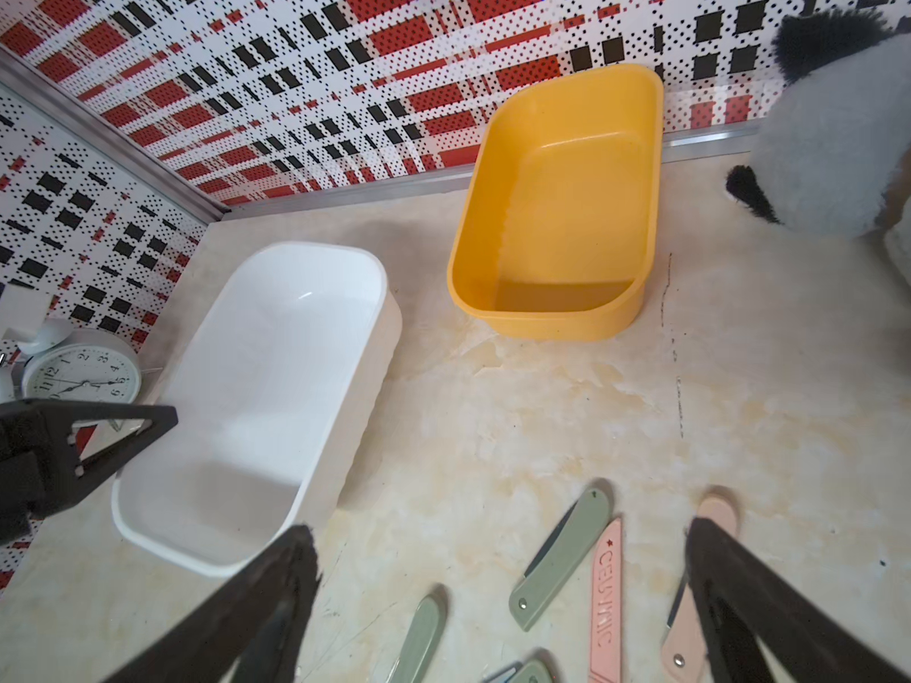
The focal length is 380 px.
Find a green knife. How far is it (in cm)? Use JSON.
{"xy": [577, 532], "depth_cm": 26.4}
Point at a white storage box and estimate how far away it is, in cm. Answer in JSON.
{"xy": [277, 378], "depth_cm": 38.1}
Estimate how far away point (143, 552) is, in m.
0.418
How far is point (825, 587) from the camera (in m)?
0.212
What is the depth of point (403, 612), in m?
0.291
